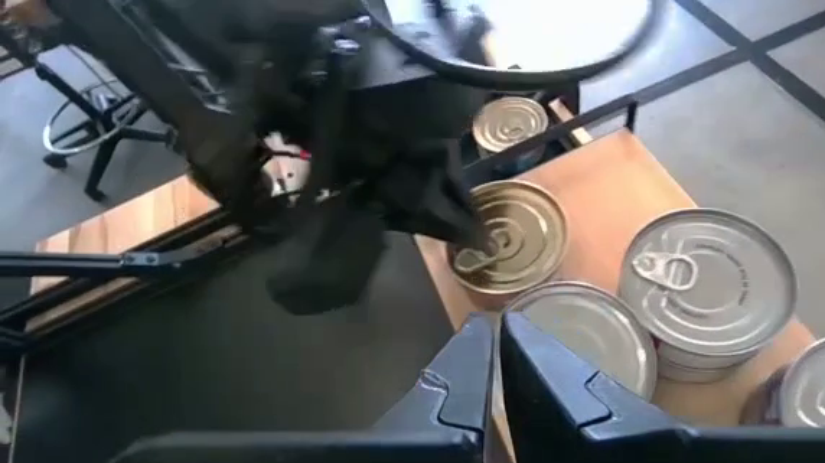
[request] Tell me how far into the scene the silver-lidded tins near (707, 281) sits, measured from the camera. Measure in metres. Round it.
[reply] 0.25 metres
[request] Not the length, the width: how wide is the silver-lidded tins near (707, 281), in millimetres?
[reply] 87 millimetres
